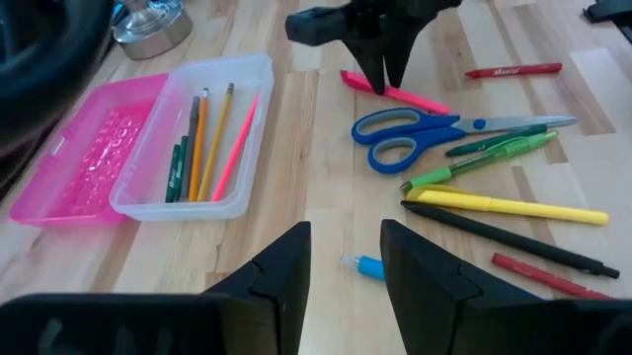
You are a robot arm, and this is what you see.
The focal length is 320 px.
The camera is separated from the surface at (347, 249) by 26.0 centimeters.
The estimated depth of the surface at (285, 126) from the camera is 35.7 centimeters.
The estimated depth of the surface at (95, 86) from the camera is 50.8 centimeters.
The surface at (357, 156) appears at a camera distance of 31.2 centimeters.
Looking at the surface at (593, 222) and the surface at (172, 136), what sits nearer the lens is the surface at (593, 222).
distance from the surface at (347, 249) to the surface at (95, 86) is roughly 50.1 centimeters
From the surface at (357, 156) to the surface at (285, 126) it is 9.5 centimeters.
Relative to the camera, the surface at (334, 295) sits at a depth of 24.2 centimeters.
